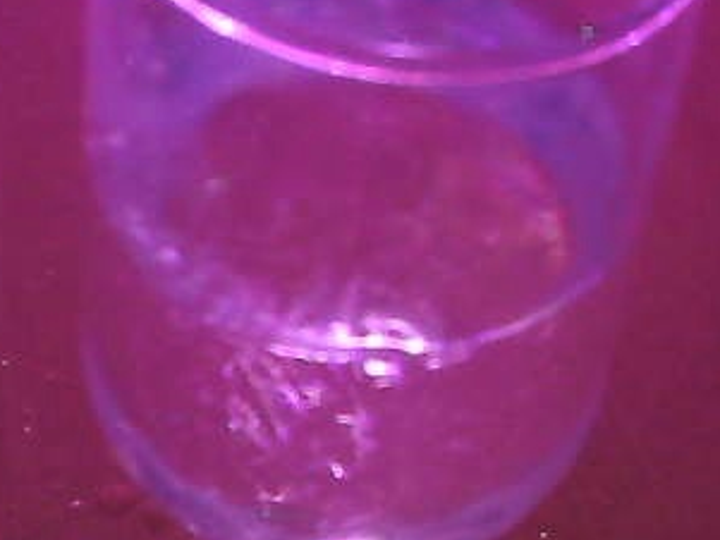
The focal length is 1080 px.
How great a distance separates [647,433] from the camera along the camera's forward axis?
0.254 metres

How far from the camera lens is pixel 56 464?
0.800 feet

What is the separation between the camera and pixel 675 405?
0.849 ft

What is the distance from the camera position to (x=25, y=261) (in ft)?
0.891

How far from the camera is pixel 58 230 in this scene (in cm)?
27.8

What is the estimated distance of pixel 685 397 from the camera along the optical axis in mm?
260

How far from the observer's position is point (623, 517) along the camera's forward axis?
9.57 inches
